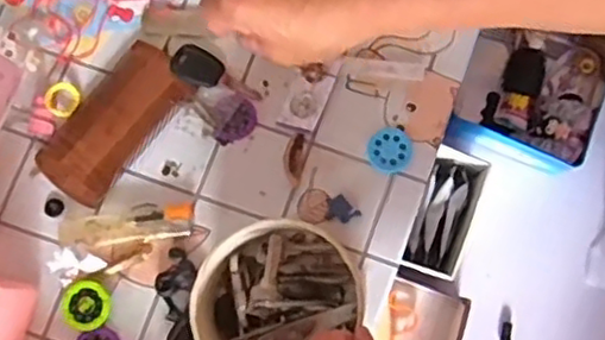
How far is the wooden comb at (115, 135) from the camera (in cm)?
50.5
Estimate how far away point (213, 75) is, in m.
0.509
